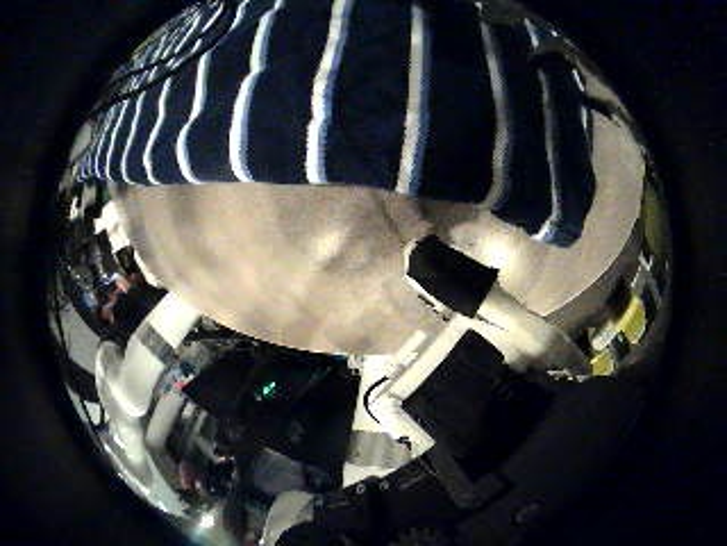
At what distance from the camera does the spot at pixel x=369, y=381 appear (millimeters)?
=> The spot at pixel x=369, y=381 sits about 210 mm away.
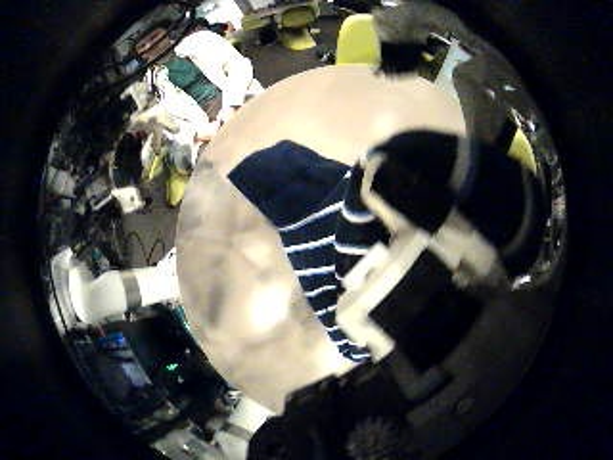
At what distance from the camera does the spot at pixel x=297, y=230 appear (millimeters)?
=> The spot at pixel x=297, y=230 sits about 155 mm away.
